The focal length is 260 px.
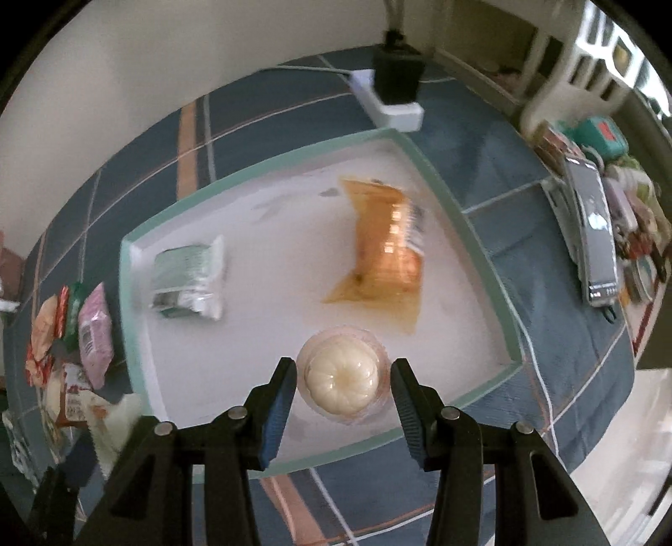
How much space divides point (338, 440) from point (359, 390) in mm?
108

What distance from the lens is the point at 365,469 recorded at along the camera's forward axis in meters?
0.162

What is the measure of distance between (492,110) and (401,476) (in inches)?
18.27

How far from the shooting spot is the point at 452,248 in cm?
20.0

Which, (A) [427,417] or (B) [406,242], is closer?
(A) [427,417]

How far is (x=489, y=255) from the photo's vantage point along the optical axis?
0.657 feet

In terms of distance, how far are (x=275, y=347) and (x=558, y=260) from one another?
11.33 inches

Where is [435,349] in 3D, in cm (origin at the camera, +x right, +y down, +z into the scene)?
(7.1, 4.0, 18.1)

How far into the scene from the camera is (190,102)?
0.960 feet

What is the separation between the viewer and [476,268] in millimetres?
183

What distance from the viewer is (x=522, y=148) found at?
239mm

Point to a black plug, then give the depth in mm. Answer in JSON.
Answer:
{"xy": [393, 90], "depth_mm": 198}

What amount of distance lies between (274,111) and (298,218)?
0.184 meters

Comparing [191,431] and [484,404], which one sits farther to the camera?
[484,404]

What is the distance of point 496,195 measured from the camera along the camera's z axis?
217 millimetres

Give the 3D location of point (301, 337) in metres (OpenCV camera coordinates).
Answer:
(-0.029, 0.031, 0.188)

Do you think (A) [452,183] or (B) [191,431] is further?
(A) [452,183]

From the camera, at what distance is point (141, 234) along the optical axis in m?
0.200
